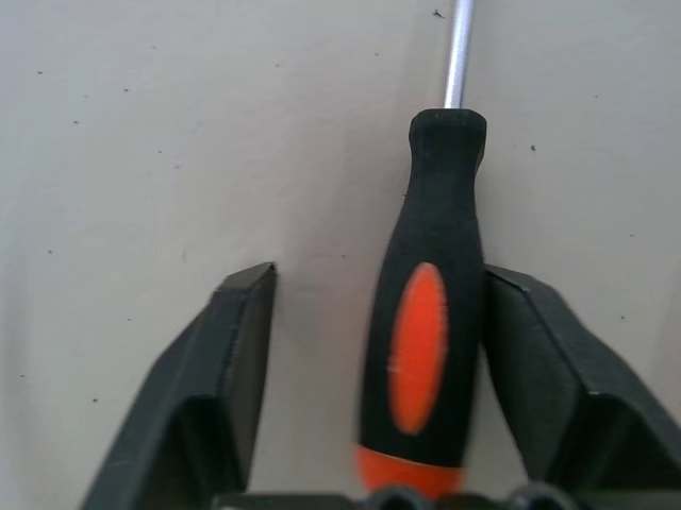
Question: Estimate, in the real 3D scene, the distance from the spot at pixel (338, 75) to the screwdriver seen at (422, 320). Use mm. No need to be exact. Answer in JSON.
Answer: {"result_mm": 68}

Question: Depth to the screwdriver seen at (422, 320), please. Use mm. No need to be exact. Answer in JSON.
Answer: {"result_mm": 82}

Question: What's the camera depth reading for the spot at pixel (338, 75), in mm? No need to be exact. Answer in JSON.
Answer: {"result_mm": 110}

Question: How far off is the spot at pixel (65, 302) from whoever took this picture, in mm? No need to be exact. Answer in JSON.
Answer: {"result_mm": 107}

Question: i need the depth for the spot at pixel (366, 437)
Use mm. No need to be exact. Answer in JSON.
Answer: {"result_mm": 86}

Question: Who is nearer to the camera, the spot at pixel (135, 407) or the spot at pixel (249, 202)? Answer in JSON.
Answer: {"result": "spot at pixel (135, 407)"}

